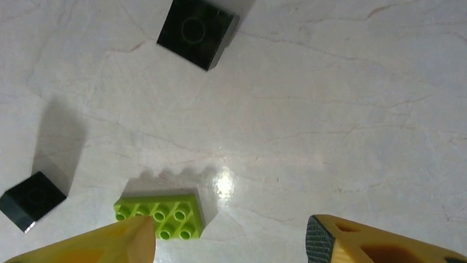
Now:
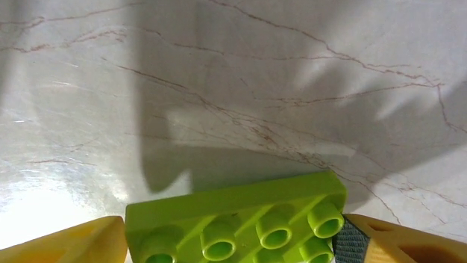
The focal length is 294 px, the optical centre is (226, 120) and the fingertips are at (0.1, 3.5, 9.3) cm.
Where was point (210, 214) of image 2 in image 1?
[138, 203]
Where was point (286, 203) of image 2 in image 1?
[163, 205]
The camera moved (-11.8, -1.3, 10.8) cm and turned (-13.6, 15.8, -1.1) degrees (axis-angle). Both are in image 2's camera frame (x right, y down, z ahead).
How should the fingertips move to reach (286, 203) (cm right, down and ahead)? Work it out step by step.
In image 1: (163, 205)
Lens distortion: small
Corrected for the turn = (163, 205) rotated by (13.6, -15.8, 1.1) degrees = (74, 135)
Shift in x = 74 − 286 = -212 px
Pixels from centre = 74 − 226 = -152 px
Depth = (focal length × move right − pixels from centre × move ahead) / shift = (294 × (-11.8) − (-152) × 10.8) / (-212) = (-3469.2 − (-1641.6)) / (-212) = -1827.6 / (-212) = 8.6 cm
Right of the camera = (x − centre x) × depth / focal length = (286 − 226) × 8.6 / 294 = 1.8 cm
Down from the camera = (y − centre y) × depth / focal length = (203 − 120) × 8.6 / 294 = 2.4 cm
From the fingertips = (right, down, depth) − fingertips = (1.8, 2.4, 8.6) − (0.1, 3.5, 9.3) = (1.7, -1.1, -0.7) cm
Between the fingers? maybe
